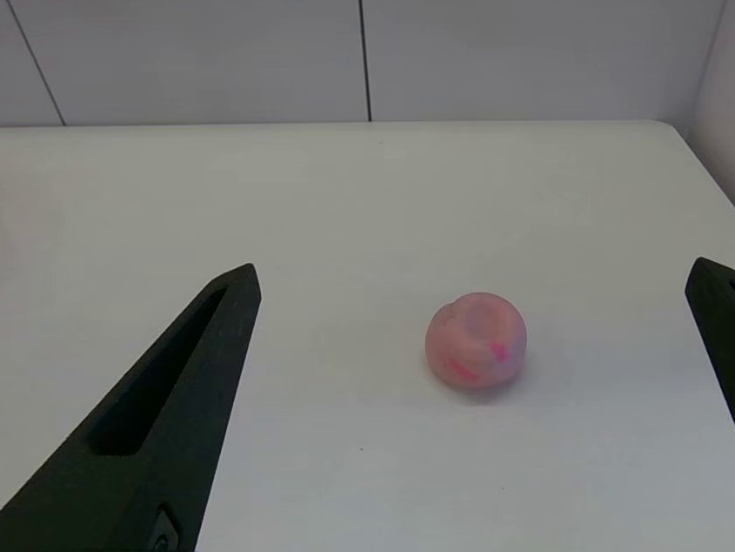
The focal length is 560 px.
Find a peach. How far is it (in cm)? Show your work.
Location: (475, 339)
Edges: (426, 337), (526, 346)
Span in pixels = √((526 − 426)² + (346 − 337)²) = 100 px
Physical span ≈ 6.3 cm
Distance from the camera = focal length × physical span / span in pixels = 560 × 6.3 / 100 = 35.3 cm
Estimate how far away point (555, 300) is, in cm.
43.4
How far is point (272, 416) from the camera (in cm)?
35.9
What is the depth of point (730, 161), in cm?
60.9
